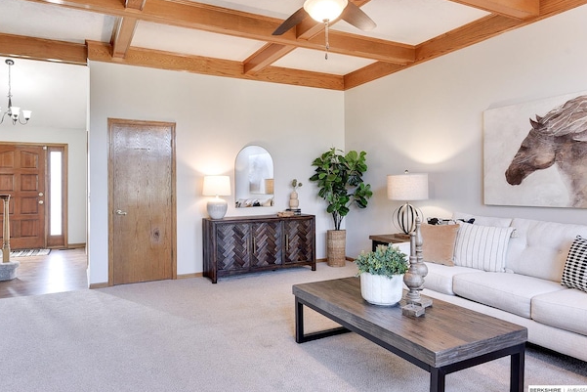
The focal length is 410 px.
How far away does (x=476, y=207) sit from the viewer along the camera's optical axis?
419cm

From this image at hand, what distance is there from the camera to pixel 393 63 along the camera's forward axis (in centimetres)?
502

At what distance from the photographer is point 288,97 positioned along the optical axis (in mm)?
5813

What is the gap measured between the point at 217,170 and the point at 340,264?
7.14 ft

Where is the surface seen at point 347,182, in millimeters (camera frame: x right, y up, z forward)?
(754, 192, 5729)

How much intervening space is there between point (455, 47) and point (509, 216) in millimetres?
1869

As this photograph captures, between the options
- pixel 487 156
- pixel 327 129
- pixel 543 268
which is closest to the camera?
pixel 543 268

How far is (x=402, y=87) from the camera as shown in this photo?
511cm

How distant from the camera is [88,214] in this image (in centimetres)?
475

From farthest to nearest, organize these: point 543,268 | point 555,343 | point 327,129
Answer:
point 327,129 → point 543,268 → point 555,343

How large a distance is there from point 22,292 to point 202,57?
3459 mm

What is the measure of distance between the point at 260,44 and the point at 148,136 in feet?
5.71

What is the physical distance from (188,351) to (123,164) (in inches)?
109

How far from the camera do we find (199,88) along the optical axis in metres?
5.20

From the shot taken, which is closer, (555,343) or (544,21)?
(555,343)

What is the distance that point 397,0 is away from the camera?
358 centimetres

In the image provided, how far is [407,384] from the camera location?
237cm

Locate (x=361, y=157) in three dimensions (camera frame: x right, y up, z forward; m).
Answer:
(0.94, 0.52, 5.59)

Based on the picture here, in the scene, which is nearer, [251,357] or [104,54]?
[251,357]

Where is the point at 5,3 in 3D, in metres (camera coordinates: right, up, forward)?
(-2.54, 1.70, 3.53)

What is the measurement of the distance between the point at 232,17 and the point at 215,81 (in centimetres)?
157

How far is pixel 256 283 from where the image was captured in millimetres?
4855

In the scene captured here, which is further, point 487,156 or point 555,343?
point 487,156
